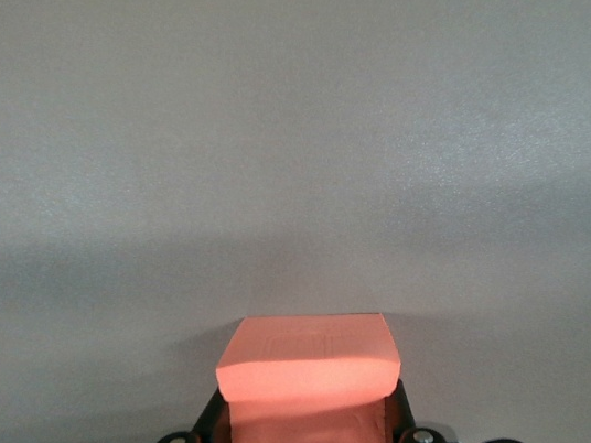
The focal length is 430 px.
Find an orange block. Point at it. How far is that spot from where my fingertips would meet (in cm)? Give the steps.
Where the fingertips would meet: pixel (310, 399), depth ≈ 16.4 cm
Orange block: pixel (305, 380), depth ≈ 13.6 cm
Forward = object depth - fingertip depth = 13.6 - 16.4 = -2.8 cm
Right of the fingertips ≈ 0.0 cm
Down from the fingertips ≈ -1.6 cm
Distance = sqrt(forward^2 + right^2 + down^2) = sqrt((-2.8)^2 + 0.0^2 + (-1.6)^2) = 3.2 cm
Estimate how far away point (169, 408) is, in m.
0.196
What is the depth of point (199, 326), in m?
0.194
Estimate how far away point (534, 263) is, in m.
0.201
